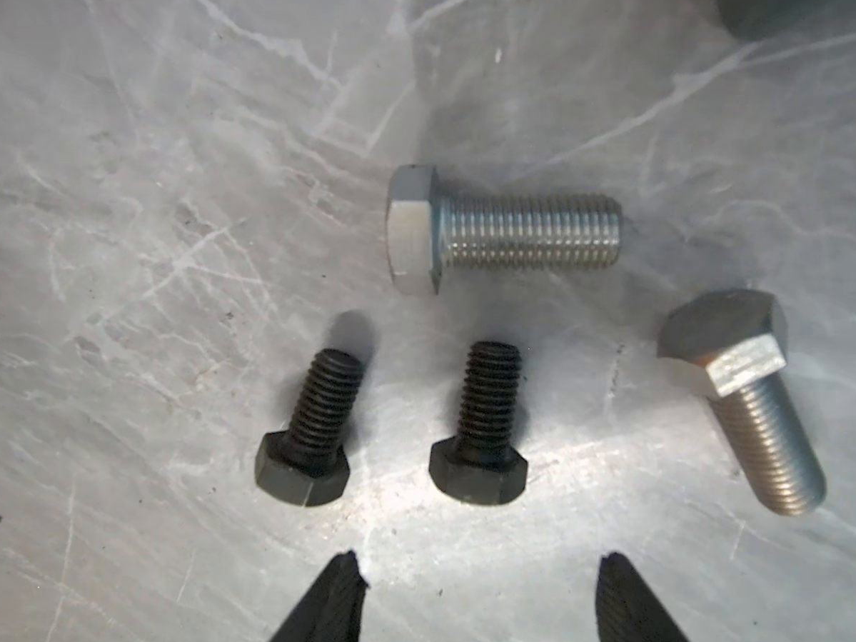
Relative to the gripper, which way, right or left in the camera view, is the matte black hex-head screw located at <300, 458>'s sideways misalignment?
Left.
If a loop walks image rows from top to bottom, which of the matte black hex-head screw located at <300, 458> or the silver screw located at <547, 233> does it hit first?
The silver screw.
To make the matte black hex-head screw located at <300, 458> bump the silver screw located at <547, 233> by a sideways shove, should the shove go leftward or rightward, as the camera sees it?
Rightward.
